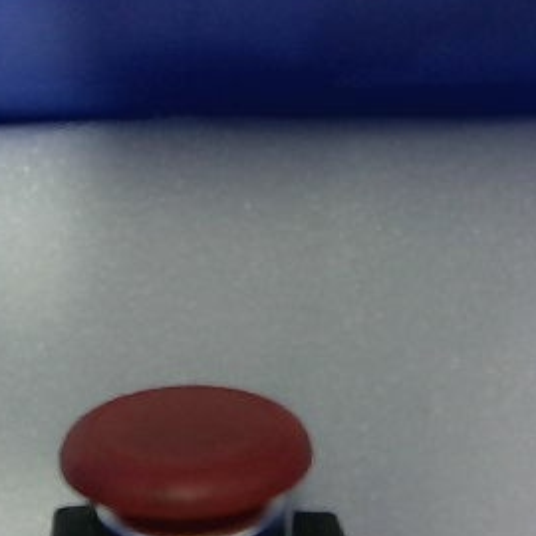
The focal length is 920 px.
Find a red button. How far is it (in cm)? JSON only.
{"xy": [187, 459], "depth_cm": 13.5}
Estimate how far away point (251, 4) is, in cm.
13.3
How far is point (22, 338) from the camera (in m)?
0.172
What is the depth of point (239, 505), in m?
0.132
